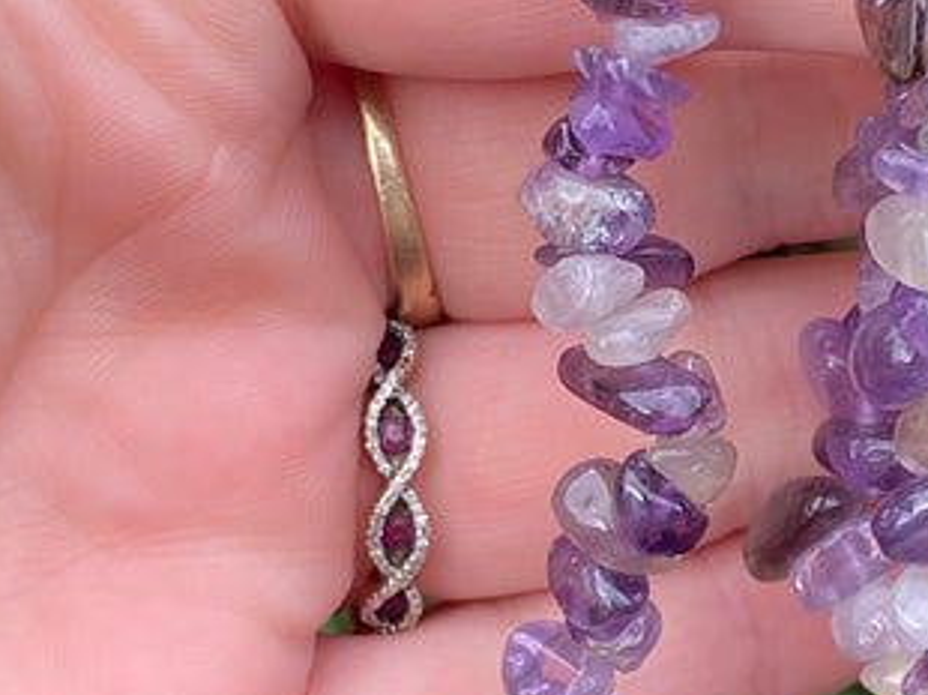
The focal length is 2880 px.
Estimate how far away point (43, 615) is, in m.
0.186
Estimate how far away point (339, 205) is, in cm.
19.5
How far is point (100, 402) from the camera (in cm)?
18.7
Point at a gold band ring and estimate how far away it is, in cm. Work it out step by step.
Position in the image: (396, 211)
Edge pixels: (366, 76), (420, 325)
Apparent size = sqrt((420 - 366)^2 + (325 - 76)^2) = 255 px
Physical size: about 1.7 cm
Distance = focal length * physical size / apparent size = 2880 * 1.7 / 255 = 19.2 cm
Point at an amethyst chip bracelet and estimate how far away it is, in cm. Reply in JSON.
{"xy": [887, 378], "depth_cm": 17.3}
